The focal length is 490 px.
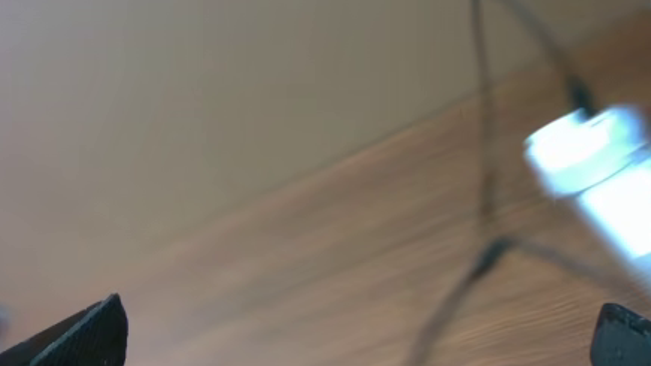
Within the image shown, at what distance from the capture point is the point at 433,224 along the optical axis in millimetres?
430

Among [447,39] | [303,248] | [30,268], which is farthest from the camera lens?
[30,268]

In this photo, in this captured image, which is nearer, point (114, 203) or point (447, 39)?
point (447, 39)

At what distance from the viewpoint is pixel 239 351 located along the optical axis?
1.448 feet

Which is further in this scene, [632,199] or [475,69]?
[475,69]

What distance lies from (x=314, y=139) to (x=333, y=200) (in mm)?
110

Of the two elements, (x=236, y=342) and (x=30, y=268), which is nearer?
(x=236, y=342)

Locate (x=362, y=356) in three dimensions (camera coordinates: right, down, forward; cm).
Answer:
(2.7, 12.4, 35.6)

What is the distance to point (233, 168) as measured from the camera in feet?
2.21

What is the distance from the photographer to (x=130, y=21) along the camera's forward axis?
58.1 centimetres

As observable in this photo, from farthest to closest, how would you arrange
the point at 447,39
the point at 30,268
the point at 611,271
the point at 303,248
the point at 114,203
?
the point at 30,268 → the point at 114,203 → the point at 447,39 → the point at 303,248 → the point at 611,271

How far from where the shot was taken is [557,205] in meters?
0.36

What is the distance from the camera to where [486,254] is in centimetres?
36.5

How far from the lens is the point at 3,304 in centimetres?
82.1

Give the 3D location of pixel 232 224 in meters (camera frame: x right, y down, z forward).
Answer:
(-0.126, 0.056, 0.679)

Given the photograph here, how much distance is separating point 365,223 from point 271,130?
21.5cm

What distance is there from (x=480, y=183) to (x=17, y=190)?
0.64m

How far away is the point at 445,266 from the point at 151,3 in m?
0.45

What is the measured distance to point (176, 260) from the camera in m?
0.68

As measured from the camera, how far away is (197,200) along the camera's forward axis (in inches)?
27.69

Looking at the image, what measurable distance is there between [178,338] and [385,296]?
24.5cm

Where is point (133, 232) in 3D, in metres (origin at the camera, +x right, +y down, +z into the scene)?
(-0.279, 0.071, 0.737)

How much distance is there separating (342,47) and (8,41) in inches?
16.05
